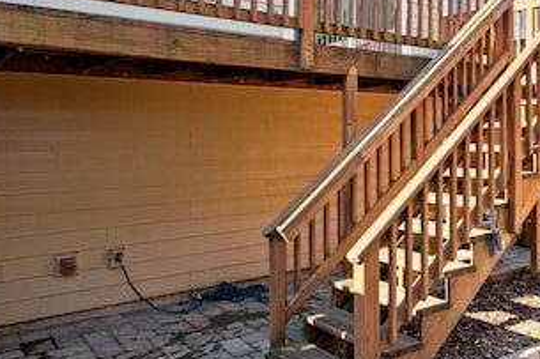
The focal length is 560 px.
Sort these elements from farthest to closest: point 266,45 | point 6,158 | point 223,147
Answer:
point 223,147 → point 6,158 → point 266,45

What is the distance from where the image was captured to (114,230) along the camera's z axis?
575cm

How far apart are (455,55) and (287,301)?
2.32 metres

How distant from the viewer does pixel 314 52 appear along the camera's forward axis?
4408 mm

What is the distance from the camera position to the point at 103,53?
3.84 m

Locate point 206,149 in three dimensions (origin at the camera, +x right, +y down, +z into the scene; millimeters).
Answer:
(-637, -329, 6166)

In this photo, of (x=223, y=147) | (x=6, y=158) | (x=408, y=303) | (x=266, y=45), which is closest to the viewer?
(x=408, y=303)

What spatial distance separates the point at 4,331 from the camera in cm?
521

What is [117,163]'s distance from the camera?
574cm

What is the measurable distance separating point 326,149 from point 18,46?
3919mm

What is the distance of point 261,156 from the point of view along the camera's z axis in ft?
21.3

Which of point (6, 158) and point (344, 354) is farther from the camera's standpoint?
point (6, 158)

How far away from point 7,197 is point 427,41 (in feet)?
12.8

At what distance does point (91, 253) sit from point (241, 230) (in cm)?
153

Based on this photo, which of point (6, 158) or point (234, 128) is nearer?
point (6, 158)

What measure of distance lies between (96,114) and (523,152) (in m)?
3.87

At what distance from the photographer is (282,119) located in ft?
21.6

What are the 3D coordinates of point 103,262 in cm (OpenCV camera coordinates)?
(-151, 77, 571)

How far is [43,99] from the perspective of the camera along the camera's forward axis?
17.7 ft

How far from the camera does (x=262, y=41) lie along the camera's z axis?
4.30 m

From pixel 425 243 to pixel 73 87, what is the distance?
3693 mm

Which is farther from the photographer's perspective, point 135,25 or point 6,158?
point 6,158

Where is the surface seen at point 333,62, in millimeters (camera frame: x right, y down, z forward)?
(534, -966, 4573)
